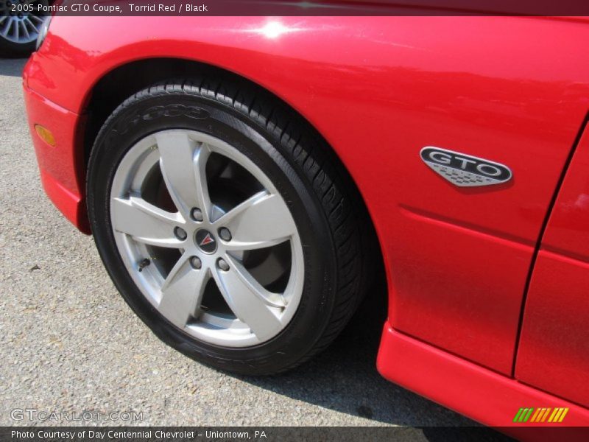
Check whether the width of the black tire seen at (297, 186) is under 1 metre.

yes

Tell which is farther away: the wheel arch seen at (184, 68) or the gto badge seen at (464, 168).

wheel arch

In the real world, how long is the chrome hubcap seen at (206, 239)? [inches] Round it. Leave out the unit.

19

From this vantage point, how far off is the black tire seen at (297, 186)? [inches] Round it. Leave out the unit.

65

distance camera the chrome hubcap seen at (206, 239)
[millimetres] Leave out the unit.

1825

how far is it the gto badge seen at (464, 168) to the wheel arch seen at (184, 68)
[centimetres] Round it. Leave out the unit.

65

